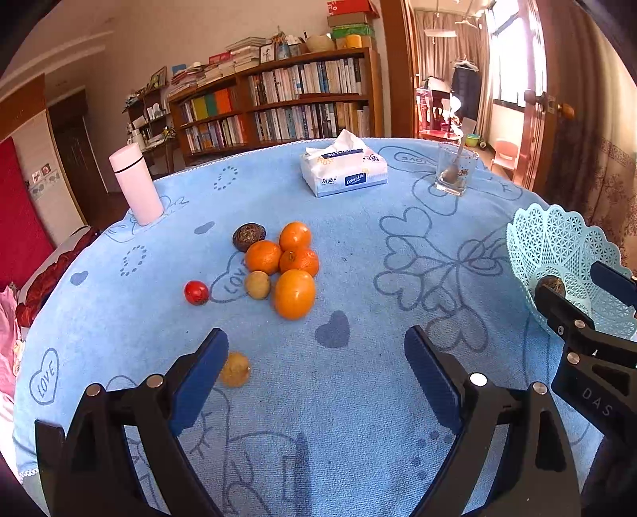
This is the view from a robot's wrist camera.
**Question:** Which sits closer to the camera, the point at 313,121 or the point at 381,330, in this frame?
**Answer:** point at 381,330

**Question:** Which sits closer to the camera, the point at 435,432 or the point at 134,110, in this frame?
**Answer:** point at 435,432

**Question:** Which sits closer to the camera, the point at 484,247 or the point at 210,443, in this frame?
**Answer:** point at 210,443

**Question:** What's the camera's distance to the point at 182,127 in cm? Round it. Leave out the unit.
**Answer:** 158

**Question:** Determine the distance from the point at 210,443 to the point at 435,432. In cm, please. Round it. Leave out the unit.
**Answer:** 16

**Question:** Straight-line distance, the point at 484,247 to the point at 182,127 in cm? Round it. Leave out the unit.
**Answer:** 216

